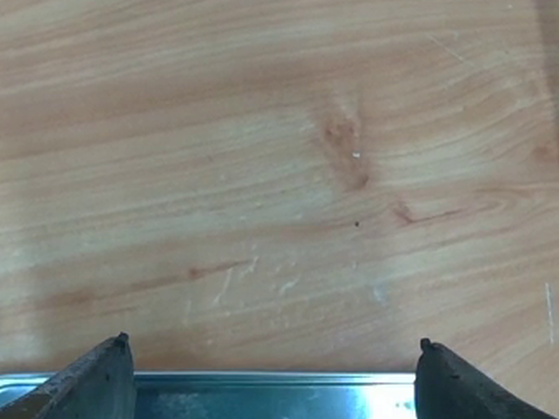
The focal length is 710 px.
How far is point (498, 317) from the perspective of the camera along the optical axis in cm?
25.3

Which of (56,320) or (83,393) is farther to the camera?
(56,320)

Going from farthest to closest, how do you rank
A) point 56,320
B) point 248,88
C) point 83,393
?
point 248,88, point 56,320, point 83,393

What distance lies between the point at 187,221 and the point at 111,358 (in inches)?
4.42

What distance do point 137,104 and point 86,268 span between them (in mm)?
56

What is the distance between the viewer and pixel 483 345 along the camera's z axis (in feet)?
0.821

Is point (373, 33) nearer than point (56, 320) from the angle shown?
No

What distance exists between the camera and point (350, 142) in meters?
0.252

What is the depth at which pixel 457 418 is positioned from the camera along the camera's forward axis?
0.112 meters

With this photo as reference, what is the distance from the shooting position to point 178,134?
24.1cm

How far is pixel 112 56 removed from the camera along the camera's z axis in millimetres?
240

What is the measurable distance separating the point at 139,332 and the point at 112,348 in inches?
3.86

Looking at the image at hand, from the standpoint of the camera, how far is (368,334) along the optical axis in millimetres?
243

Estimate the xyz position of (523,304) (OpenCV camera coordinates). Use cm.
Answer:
(8.8, 3.5, 25.5)

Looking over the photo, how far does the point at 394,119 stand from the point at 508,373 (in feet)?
0.326

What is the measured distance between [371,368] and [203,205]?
80 mm

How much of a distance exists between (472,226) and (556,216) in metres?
0.034

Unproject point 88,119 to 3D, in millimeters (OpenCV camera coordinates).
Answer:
(-63, -29, 236)

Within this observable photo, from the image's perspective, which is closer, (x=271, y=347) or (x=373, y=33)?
(x=271, y=347)

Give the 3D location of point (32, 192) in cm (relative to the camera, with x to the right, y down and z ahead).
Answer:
(-7.9, -0.5, 22.9)

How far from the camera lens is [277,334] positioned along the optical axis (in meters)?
0.237

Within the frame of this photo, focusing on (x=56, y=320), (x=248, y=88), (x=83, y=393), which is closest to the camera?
(x=83, y=393)

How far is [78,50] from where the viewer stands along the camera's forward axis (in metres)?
0.238
